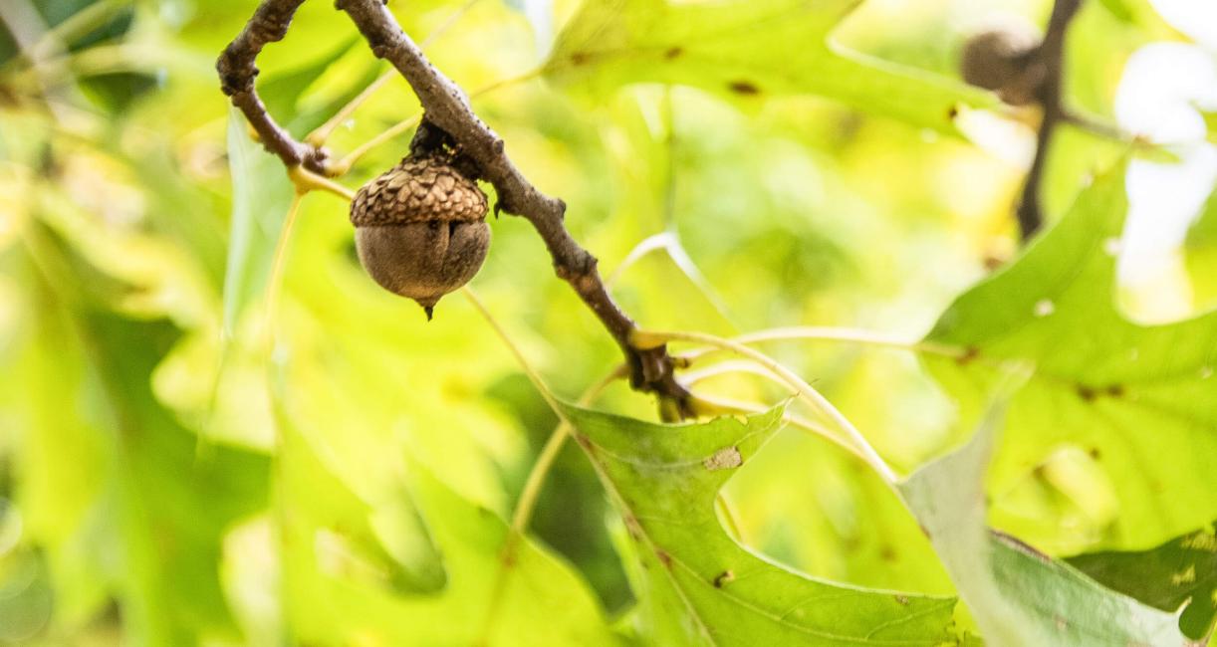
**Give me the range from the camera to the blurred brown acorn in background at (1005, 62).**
Approximately 25.1 centimetres.

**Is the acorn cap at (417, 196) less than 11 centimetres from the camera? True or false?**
False.

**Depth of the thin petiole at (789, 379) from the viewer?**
Approximately 16.6 centimetres.

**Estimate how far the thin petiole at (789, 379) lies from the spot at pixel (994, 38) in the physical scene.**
Approximately 11.3 centimetres.

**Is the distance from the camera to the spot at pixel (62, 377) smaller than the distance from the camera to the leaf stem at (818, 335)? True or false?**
False.

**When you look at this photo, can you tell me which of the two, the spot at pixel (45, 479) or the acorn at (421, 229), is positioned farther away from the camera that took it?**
The spot at pixel (45, 479).

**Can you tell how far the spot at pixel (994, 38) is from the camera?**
Approximately 25.3 centimetres.

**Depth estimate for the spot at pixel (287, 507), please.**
Approximately 21.1 centimetres.

